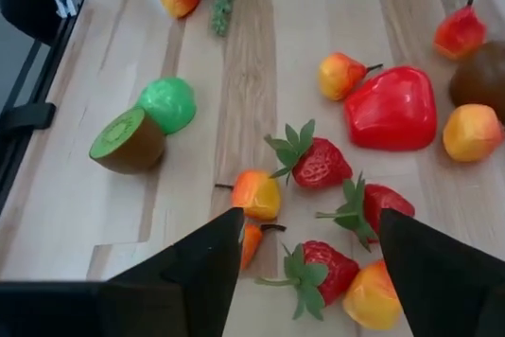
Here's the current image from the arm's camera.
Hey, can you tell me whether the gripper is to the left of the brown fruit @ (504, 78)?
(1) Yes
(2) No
(1) Yes
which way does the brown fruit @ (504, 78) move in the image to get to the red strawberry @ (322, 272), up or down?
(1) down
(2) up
(1) down
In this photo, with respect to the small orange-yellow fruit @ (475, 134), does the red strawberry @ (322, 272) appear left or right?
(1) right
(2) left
(2) left
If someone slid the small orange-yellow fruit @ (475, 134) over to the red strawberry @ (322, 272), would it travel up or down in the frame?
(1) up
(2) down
(2) down
